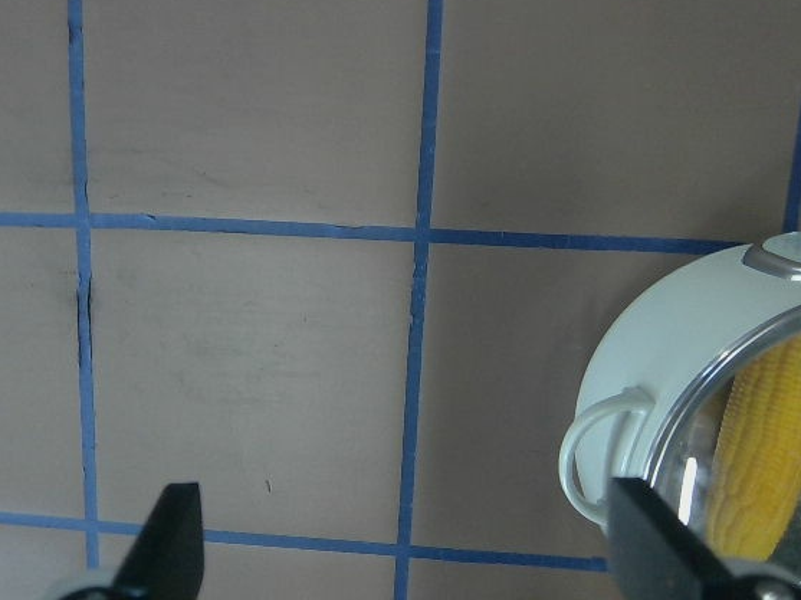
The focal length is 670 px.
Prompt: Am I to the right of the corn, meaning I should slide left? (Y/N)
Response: N

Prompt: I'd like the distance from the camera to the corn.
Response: 0.370 meters

